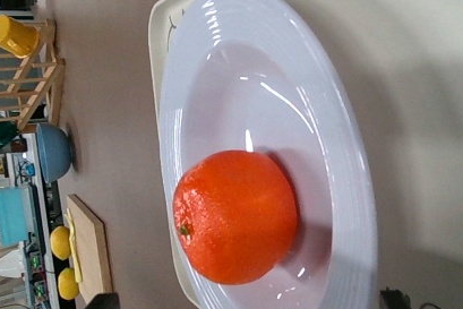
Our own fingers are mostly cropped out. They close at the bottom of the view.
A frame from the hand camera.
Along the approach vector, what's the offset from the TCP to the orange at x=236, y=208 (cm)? 5.9 cm
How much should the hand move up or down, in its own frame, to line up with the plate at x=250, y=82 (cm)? up 8.1 cm
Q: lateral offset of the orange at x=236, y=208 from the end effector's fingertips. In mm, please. left 11 mm
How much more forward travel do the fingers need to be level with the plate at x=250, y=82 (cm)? 11.0 cm
